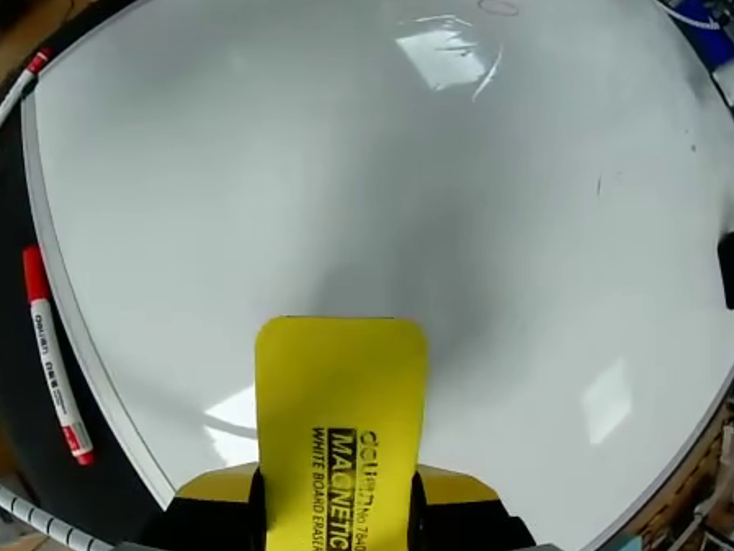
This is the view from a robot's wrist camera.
Operator: I want to know how far the spot at pixel (169, 98) is from the camera.
Robot: ~16.7 cm
Operator: Along the viewing direction, how far away is the spot at pixel (260, 82)?
Robot: ~17.5 cm
Operator: Report the depth value at the spot at pixel (623, 434).
Robot: ~18.2 cm
Operator: What's the range from the camera to the spot at pixel (502, 80)?
Robot: ~19.4 cm
Operator: The spot at pixel (210, 236) is how far from the camera?
Robot: ~16.2 cm
Operator: Any idea how far the spot at pixel (623, 434) is from the spot at pixel (260, 82)?
Robot: ~33.8 cm
